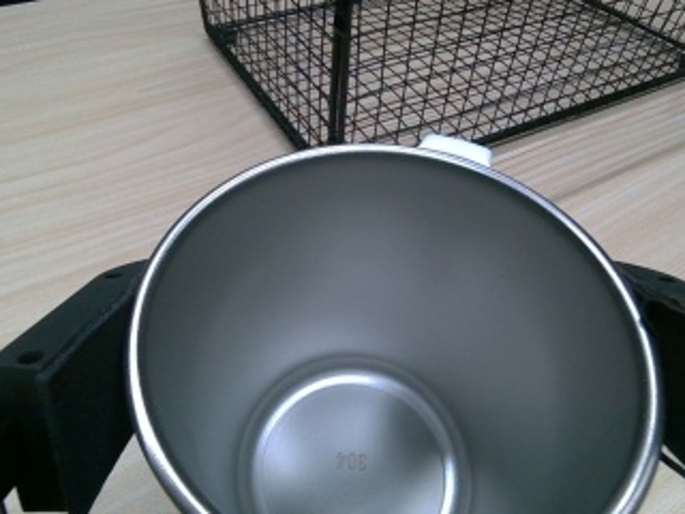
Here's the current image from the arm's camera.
> Compute the norm of the vector from point (61, 225) to point (129, 467). In cm, please. Tell me briefly.
Just about 12.7 centimetres.
> how far apart point (557, 86) and point (514, 163)
In cm, please. Tell me briefly.
Approximately 9.6 centimetres.
> I want to know how far point (112, 223) is from the camera. In cm, please. Tell me briefly.
22.4 centimetres from the camera.
> Which is the more distant of point (61, 225) and point (514, 163)? Tell me briefly.
Point (514, 163) is the more distant one.
> Report the point-to-point distance between point (198, 39) and point (576, 95). In cm, please. Tell me briefly.
I'd say 27.4 centimetres.
> How far away does point (576, 95) sit from the point where this was shot, in cm? Tell me briefly.
Roughly 31.2 centimetres from the viewpoint.
> Could you estimate how far point (129, 467) is from the camera, in cm? Tell me briefly.
I'd estimate 15.3 centimetres.
> i need the depth for point (557, 86)
In cm, please. Tell me briefly.
I'd estimate 31.7 centimetres.
